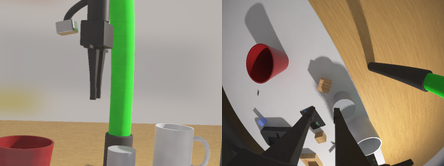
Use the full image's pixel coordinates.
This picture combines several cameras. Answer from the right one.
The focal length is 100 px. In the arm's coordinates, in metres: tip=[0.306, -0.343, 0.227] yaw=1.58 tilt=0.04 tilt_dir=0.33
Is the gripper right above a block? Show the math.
Block: pixel (324, 85)
Where the gripper would land: (328, 85)
Error right in the picture ≈ -0.009 m
Error up in the picture ≈ 0.002 m
Picture right, in the arm's axes = (cos(yaw), sin(yaw)) = (cos(1.58), sin(1.58)) = (-0.009, 1.000)
Picture up, in the arm's axes = (-sin(yaw), cos(yaw)) = (-1.000, -0.009)
Move = error right × picture right + error up × picture up = -0.009 × (-0.009, 1.000) + 0.002 × (-1.000, -0.009) = (-0.002, -0.009) m
Goal = tip + move = (0.306, -0.343) + (-0.002, -0.009) = (0.304, -0.352) m
Distance to move = √((-0.002)² + (-0.009)²) = 0.009 m
Lined up (within 0.02 m)? 0.009 < 0.02, so yes
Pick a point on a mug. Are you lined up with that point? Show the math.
Mug: pixel (364, 132)
Where the gripper would land: (328, 85)
Error right in the picture ≈ 0.099 m
Error up in the picture ≈ -0.114 m
Picture right, in the arm's axes = (cos(yaw), sin(yaw)) = (cos(1.58), sin(1.58)) = (-0.009, 1.000)
Picture up, in the arm's axes = (-sin(yaw), cos(yaw)) = (-1.000, -0.009)
Move = error right × picture right + error up × picture up = 0.099 × (-0.009, 1.000) + (-0.114) × (-1.000, -0.009) = (0.113, 0.100) m
Goal = tip + move = (0.306, -0.343) + (0.113, 0.100) = (0.419, -0.243) m
Distance to move = √(0.113² + 0.100²) = 0.151 m
Lined up (within 0.02 m)? 0.151 ≥ 0.02, so no
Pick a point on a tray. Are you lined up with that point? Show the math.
Tray: pixel (273, 136)
Where the gripper would land: (328, 85)
Error right in the picture ≈ -0.240 m
Error up in the picture ≈ -0.246 m
Picture right, in the arm's axes = (cos(yaw), sin(yaw)) = (cos(1.58), sin(1.58)) = (-0.009, 1.000)
Picture up, in the arm's axes = (-sin(yaw), cos(yaw)) = (-1.000, -0.009)
Move = error right × picture right + error up × picture up = -0.240 × (-0.009, 1.000) + (-0.246) × (-1.000, -0.009) = (0.248, -0.238) m
Goal = tip + move = (0.306, -0.343) + (0.248, -0.238) = (0.554, -0.581) m
Distance to move = √(0.248² + (-0.238)²) = 0.344 m
Lined up (within 0.02 m)? 0.344 ≥ 0.02, so no
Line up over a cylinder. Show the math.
Cylinder: pixel (344, 104)
Where the gripper would land: (328, 85)
Error right in the picture ≈ 0.042 m
Error up in the picture ≈ -0.037 m
Picture right, in the arm's axes = (cos(yaw), sin(yaw)) = (cos(1.58), sin(1.58)) = (-0.009, 1.000)
Picture up, in the arm's axes = (-sin(yaw), cos(yaw)) = (-1.000, -0.009)
Move = error right × picture right + error up × picture up = 0.042 × (-0.009, 1.000) + (-0.037) × (-1.000, -0.009) = (0.037, 0.042) m
Goal = tip + move = (0.306, -0.343) + (0.037, 0.042) = (0.343, -0.301) m
Distance to move = √(0.037² + 0.042²) = 0.056 m
Already lined up (within 0.02 m)? 0.056 ≥ 0.02, so no
